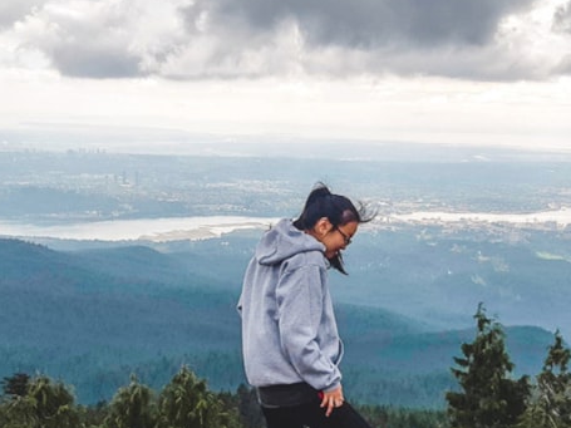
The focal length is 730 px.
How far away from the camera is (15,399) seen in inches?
1209

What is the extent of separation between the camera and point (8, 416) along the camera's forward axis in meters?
31.4

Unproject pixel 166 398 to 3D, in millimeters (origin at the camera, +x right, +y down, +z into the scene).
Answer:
(-4738, 7472, 29535)

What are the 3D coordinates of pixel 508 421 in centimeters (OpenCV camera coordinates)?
(1060, 985, 3332)

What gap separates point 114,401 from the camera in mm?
31334

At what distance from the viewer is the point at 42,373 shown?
3054 cm

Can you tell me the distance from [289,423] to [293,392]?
0.45 meters

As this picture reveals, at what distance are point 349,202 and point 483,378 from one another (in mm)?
29245

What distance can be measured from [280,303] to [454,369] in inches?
1142

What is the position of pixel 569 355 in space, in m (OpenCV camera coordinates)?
(14.48, 7.27, 35.83)

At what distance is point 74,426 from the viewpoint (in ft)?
99.8

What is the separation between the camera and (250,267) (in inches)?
263

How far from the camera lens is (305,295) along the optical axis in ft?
20.7

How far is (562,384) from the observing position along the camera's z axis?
3705cm

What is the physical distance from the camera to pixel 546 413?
36.6 meters
